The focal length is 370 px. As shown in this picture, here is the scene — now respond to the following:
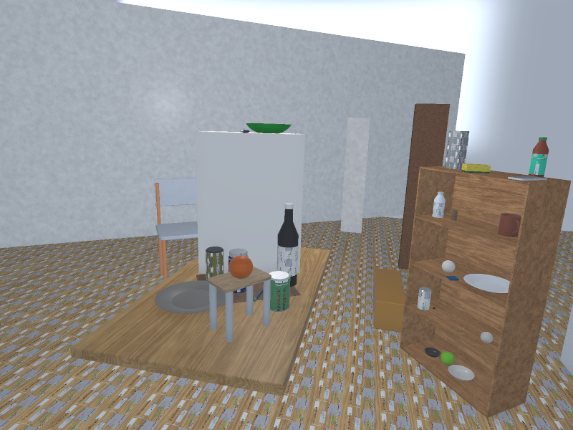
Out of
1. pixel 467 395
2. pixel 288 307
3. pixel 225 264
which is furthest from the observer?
pixel 467 395

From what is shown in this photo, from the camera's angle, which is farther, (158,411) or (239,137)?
(158,411)

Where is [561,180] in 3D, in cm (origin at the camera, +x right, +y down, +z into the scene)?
(115.8, -14.3, 153.8)

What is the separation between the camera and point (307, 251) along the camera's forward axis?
1721 millimetres

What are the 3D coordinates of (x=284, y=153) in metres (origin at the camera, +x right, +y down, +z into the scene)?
(-0.007, -0.228, 1.346)

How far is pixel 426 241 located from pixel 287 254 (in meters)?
1.163

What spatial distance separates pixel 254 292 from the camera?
127.7cm

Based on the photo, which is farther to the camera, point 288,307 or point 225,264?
point 225,264

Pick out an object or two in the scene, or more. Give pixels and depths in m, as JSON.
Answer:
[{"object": "bowl", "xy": [268, 127], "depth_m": 1.400}, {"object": "can", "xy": [214, 261], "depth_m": 1.324}, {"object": "plate", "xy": [188, 297], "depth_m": 1.216}, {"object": "bottle", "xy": [288, 246], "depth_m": 1.296}]

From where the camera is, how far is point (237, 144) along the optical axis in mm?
1326

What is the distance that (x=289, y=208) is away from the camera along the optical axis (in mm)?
1288

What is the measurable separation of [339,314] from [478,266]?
1.021 m

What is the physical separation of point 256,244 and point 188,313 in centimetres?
41.4

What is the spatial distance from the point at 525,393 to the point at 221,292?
161.8 centimetres

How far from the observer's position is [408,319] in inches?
87.36

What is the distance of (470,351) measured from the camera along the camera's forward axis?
209.4 centimetres

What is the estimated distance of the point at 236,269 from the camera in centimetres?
98.4

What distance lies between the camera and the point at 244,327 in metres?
1.055
